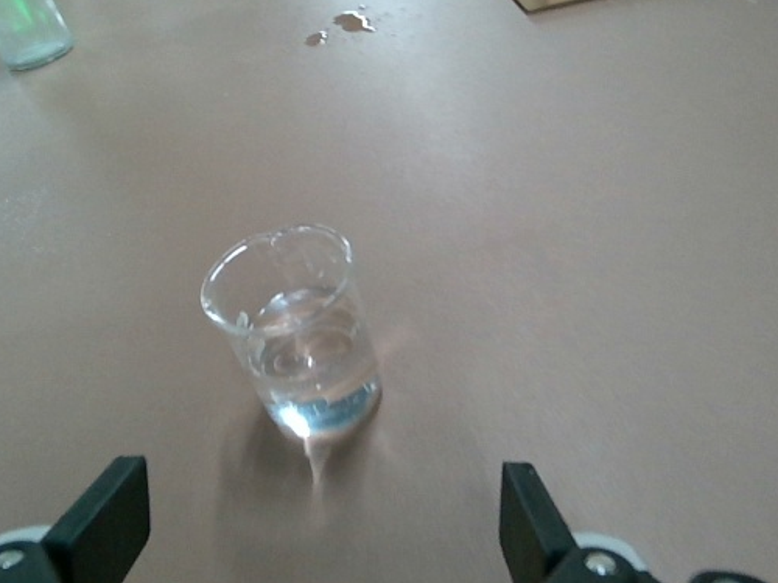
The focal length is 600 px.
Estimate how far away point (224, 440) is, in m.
0.213
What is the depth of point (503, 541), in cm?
14.5
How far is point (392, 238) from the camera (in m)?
0.279
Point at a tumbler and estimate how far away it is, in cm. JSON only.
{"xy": [293, 331], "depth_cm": 18.4}
